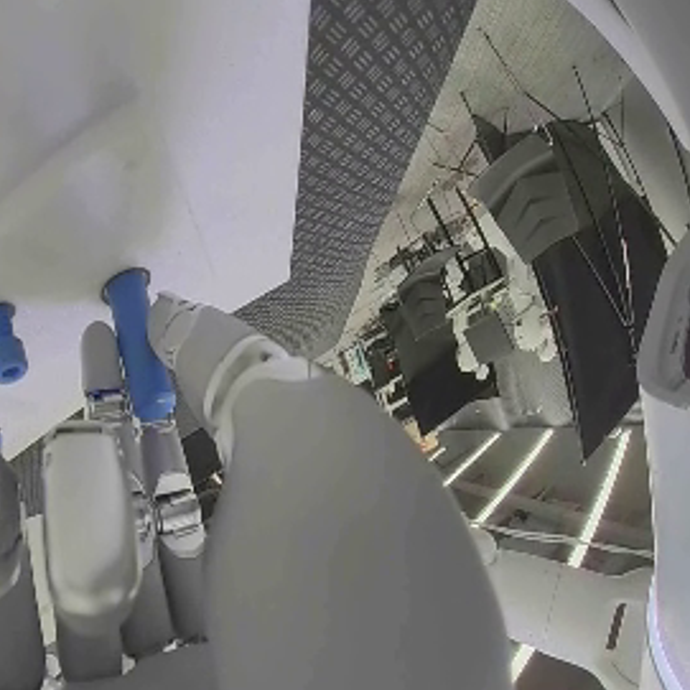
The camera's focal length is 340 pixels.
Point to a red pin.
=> Not in the image
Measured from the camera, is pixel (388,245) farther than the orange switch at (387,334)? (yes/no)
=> No orange switch visible
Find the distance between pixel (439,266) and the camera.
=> Around 2.16 m
